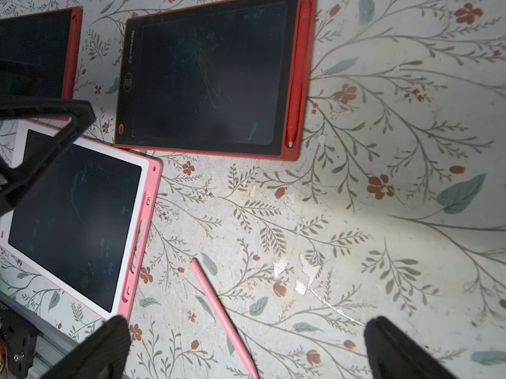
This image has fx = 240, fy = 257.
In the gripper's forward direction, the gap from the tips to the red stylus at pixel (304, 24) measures 19 cm.
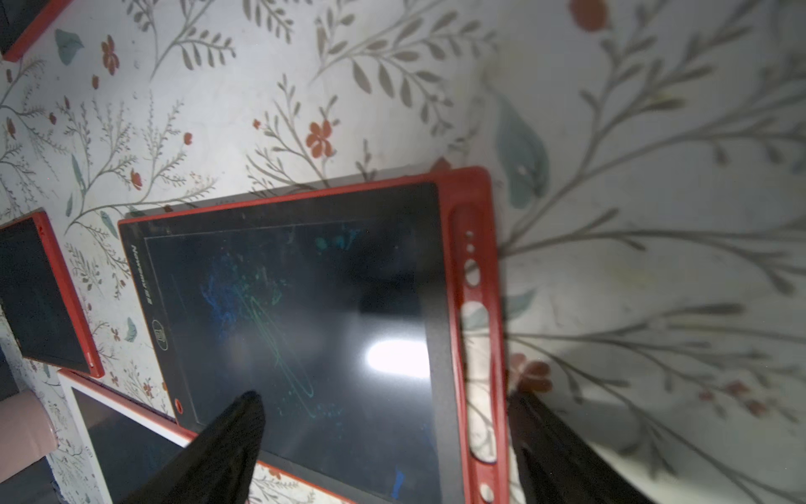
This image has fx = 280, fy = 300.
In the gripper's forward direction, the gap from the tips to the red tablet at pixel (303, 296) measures 4 cm.
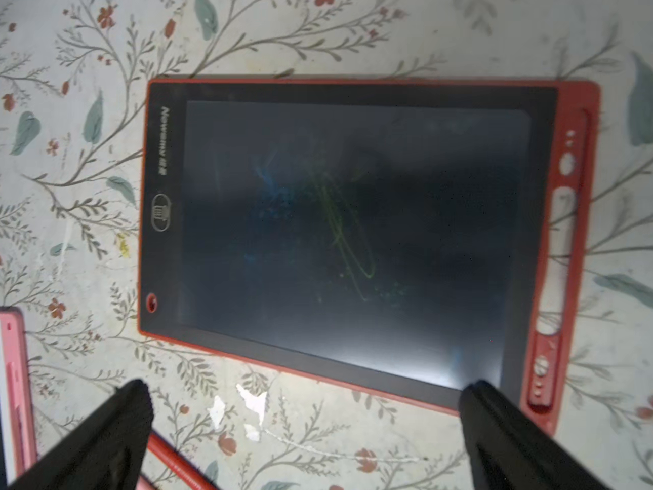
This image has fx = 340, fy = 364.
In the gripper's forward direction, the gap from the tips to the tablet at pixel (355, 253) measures 8 cm.
